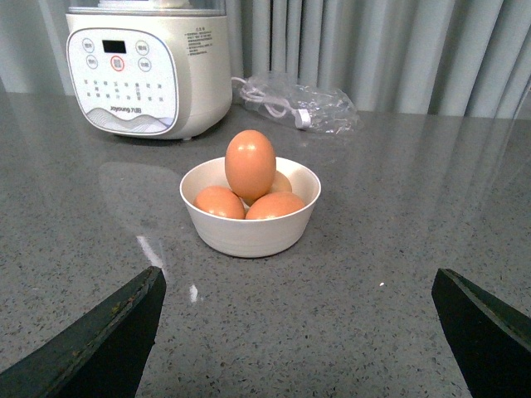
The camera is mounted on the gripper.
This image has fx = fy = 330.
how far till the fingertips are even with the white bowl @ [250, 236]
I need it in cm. In the gripper's forward direction, the gap from the tips to the white bowl @ [250, 236] measures 12.5 centimetres.
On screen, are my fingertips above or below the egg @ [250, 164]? The fingertips appear below the egg @ [250, 164] in the image.
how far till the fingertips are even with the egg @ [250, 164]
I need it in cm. In the gripper's forward direction, the gap from the tips to the egg @ [250, 164] measures 16.8 centimetres.
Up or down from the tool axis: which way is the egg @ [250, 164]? For pointing at the egg @ [250, 164], the required vertical shift in the end effector's frame is down.
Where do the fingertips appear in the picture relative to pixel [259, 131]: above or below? The fingertips appear below pixel [259, 131] in the picture.
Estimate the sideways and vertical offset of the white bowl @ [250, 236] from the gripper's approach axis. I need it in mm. The alignment correction needed for the white bowl @ [250, 236] in the gripper's frame is 20 millimetres left and 75 millimetres down.
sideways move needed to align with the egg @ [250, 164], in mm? The left-right offset of the egg @ [250, 164] with respect to the end effector is 21 millimetres left.
